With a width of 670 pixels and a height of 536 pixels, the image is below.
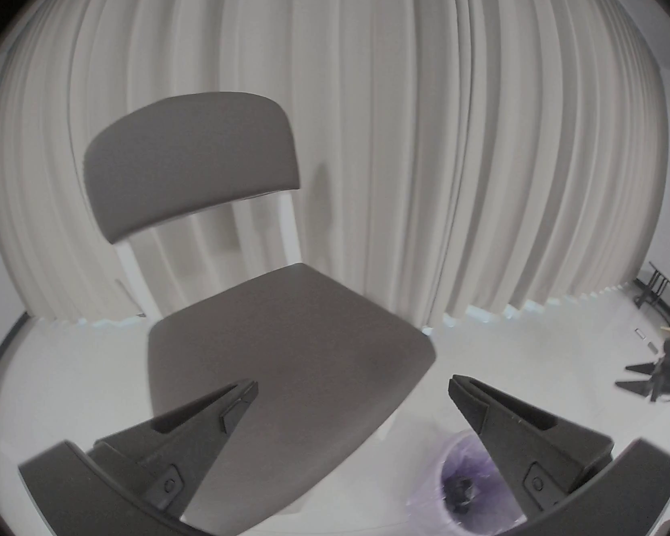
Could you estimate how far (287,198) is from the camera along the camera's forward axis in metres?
0.451

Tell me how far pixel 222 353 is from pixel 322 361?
0.464 feet

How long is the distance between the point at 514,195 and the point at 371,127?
1.971ft

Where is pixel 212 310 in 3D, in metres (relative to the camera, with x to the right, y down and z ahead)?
(-0.219, 0.073, 0.339)

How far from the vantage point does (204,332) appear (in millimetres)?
292

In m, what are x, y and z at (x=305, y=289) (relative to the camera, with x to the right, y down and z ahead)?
(-0.056, 0.041, 0.392)

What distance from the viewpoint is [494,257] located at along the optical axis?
0.760 m

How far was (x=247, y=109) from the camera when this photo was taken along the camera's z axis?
315mm

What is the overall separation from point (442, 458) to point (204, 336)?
0.466 metres

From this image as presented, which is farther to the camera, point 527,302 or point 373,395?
point 527,302

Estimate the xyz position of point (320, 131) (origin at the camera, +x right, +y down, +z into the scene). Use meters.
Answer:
(-0.043, -0.377, 0.516)

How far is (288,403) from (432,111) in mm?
734

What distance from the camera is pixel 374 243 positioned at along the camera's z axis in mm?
725

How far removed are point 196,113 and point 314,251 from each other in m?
0.543

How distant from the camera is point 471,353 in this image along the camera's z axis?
712mm

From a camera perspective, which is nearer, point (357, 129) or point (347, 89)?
point (347, 89)

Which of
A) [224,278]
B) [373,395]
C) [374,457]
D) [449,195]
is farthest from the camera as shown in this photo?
[224,278]

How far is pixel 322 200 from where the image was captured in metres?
0.616

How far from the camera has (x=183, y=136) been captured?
0.867 feet

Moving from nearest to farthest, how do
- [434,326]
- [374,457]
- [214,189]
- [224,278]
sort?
[214,189] → [374,457] → [224,278] → [434,326]

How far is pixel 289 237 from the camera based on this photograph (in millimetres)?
487

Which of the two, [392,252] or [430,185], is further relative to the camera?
[392,252]

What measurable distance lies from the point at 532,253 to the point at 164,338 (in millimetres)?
1289
